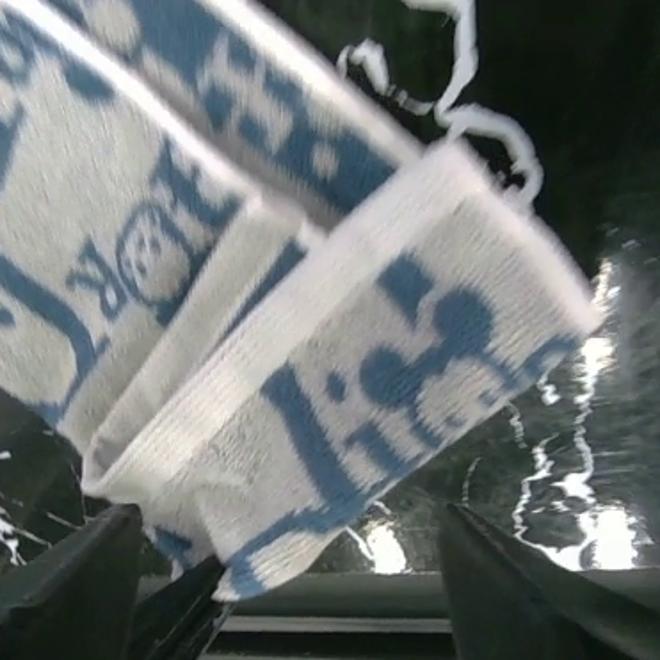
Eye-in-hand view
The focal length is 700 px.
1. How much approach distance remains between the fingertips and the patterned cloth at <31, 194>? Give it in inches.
About 3.6 inches
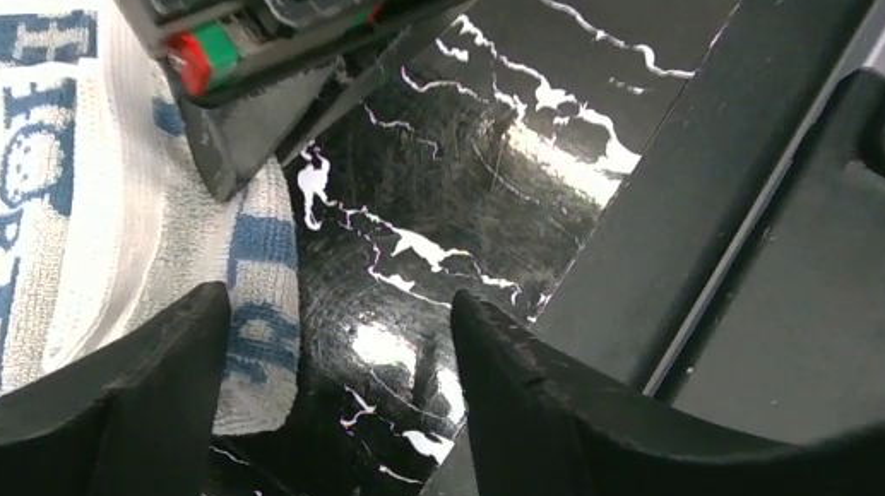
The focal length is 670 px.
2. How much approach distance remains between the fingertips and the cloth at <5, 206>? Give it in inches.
About 2.0 inches
